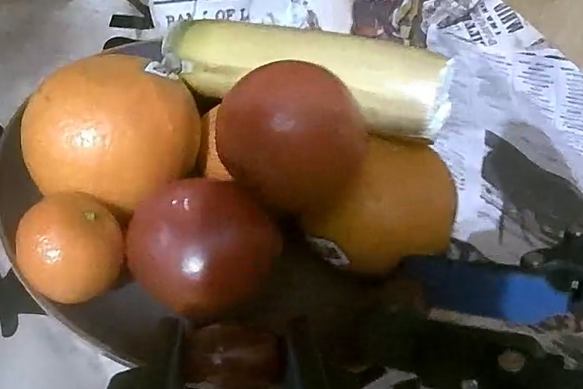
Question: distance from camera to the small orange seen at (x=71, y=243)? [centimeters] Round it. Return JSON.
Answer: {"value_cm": 13}

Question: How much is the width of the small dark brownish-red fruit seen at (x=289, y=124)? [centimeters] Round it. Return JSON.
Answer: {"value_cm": 5}

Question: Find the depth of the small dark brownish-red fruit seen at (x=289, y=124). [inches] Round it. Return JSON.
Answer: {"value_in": 5}

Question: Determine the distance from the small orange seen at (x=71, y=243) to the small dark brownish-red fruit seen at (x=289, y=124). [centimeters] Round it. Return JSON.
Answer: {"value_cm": 7}

